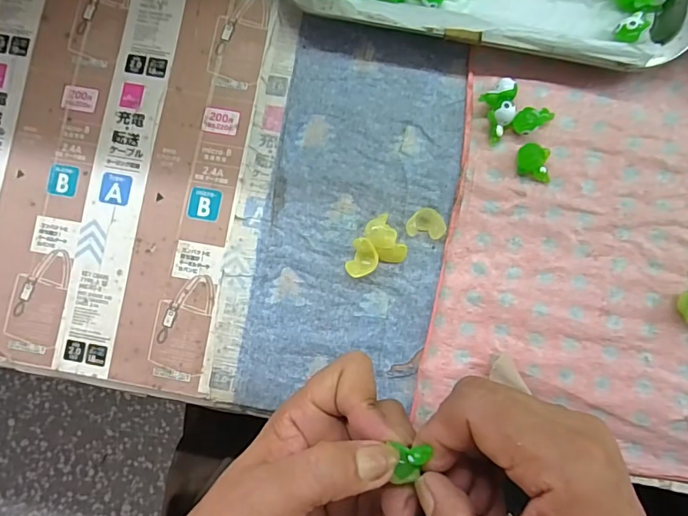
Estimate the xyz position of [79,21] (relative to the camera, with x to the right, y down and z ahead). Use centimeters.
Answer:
(-18.0, -16.1, 32.2)

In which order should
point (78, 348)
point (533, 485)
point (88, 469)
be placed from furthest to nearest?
1. point (88, 469)
2. point (78, 348)
3. point (533, 485)

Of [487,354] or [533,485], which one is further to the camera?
[487,354]

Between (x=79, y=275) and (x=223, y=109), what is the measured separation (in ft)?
0.470

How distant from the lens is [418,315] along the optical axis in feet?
0.943

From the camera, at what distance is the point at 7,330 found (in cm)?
30.8

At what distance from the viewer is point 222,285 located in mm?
297

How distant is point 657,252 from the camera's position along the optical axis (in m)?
0.278

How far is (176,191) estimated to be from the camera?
11.97 inches

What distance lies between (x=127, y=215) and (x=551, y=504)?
28.4cm

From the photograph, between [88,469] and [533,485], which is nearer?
[533,485]

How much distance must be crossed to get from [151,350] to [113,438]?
0.939 metres

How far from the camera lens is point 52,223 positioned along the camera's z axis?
312 mm

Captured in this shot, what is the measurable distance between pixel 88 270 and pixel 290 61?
19.0 cm

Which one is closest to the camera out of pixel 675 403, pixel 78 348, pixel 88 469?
pixel 675 403

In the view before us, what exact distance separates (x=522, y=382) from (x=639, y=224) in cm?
12.3

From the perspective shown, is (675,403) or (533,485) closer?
(533,485)

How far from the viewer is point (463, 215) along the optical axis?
0.287 meters

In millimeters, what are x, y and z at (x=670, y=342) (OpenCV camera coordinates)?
(200, 52, 275)

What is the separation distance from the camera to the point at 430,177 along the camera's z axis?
29.0cm

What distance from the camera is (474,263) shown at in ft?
0.941

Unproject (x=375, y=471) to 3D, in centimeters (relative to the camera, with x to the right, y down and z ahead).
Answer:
(1.4, 9.3, 20.1)

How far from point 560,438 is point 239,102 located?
0.265 metres
